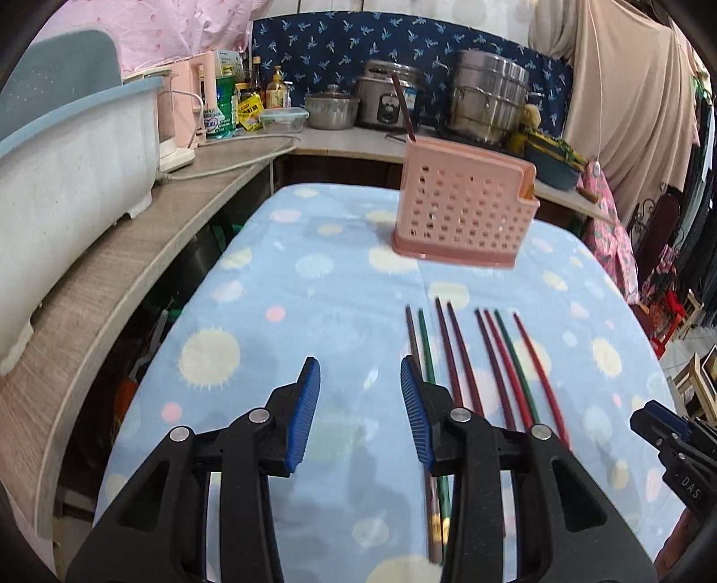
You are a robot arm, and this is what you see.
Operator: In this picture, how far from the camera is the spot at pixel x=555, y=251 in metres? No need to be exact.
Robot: 0.41 m
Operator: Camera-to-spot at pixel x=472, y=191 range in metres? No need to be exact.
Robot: 0.28 m
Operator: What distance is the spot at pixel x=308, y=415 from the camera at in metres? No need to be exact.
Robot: 0.09 m
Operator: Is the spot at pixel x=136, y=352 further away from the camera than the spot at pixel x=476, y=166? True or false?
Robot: True
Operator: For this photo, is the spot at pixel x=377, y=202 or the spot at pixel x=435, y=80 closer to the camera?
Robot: The spot at pixel x=377, y=202
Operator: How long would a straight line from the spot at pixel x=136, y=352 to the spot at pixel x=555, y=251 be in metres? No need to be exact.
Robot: 0.80 m
